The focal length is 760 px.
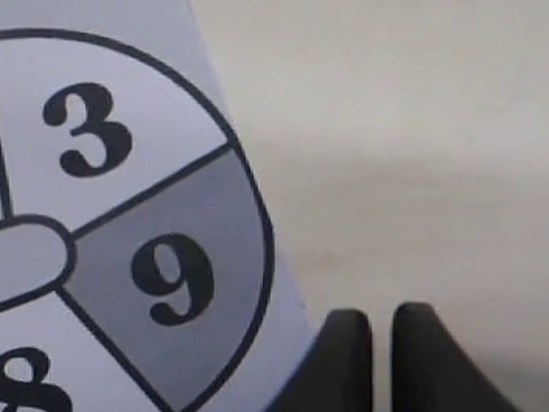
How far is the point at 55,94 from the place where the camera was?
195mm

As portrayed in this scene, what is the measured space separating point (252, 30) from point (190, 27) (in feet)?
0.05

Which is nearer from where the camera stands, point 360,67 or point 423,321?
point 423,321

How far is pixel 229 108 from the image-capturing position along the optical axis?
7.48 inches

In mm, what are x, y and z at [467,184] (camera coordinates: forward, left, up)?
(183, -47, 5)

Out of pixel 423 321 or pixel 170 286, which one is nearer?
pixel 423 321

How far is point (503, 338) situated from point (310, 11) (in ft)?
0.30

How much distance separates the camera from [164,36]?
0.19m

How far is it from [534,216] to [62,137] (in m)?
0.12

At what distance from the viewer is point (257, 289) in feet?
0.63

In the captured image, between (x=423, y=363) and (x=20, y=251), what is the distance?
0.13 metres

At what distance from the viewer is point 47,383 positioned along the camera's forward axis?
19.8 centimetres

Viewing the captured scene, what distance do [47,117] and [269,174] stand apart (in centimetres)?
5.6

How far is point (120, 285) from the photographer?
0.20 metres

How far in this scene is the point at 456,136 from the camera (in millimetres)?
183

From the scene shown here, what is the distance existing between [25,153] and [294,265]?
0.235 feet

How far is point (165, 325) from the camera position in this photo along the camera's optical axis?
0.19m

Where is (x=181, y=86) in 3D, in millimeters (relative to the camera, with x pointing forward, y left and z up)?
(191, 23, 30)

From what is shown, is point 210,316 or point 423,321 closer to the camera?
point 423,321

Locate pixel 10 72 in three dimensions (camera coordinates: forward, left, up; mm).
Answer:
(196, 64, 33)

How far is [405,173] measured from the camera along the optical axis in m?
0.18
